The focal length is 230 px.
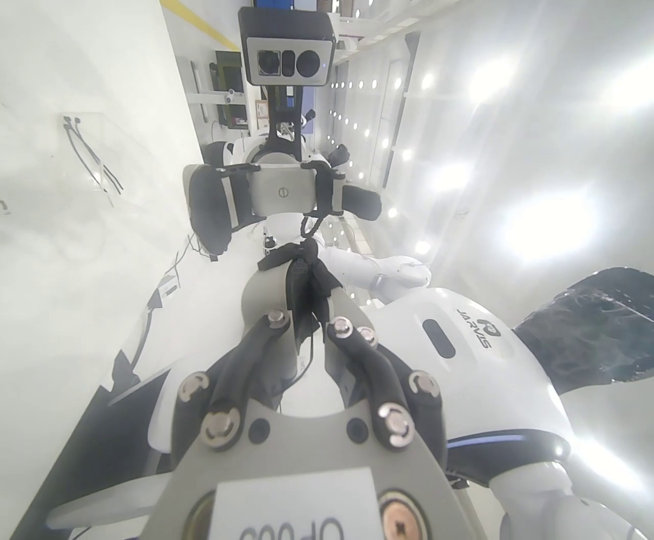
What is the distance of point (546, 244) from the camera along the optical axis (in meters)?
2.953

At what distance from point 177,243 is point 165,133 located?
0.220 metres

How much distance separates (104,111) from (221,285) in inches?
101.61

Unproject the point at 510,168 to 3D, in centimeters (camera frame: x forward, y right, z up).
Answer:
(330.1, 284.0, 144.3)

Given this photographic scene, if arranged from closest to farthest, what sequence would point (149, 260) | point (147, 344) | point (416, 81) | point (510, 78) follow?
point (149, 260)
point (147, 344)
point (510, 78)
point (416, 81)

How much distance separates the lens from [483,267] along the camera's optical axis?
148.38 inches

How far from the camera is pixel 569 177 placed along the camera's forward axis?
271.5 cm

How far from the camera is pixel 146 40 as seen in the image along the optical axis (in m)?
0.413

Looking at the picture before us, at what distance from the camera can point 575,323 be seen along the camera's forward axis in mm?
396

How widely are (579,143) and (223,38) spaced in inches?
180.75

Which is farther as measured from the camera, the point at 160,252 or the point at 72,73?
the point at 160,252

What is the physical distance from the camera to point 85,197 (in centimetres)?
27.9

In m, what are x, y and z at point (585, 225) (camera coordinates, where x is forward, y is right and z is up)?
(2.615, 3.106, 0.493)

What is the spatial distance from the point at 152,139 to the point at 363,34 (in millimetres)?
7048

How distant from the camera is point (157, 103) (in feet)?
1.442

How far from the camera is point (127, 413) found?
0.506 metres

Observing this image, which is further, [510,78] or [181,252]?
[510,78]

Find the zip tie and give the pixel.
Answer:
[299,266]
